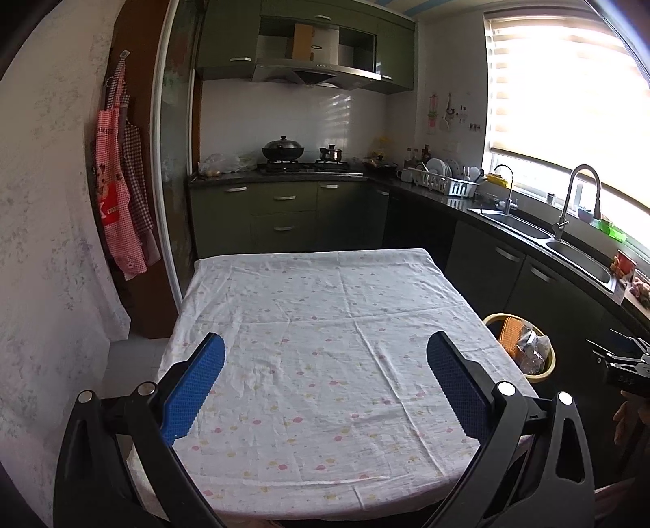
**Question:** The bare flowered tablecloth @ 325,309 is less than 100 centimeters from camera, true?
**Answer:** yes

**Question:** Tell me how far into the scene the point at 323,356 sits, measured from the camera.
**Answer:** about 36.2 centimeters

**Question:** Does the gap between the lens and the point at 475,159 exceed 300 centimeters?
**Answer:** no

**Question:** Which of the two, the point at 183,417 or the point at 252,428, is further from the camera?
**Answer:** the point at 252,428

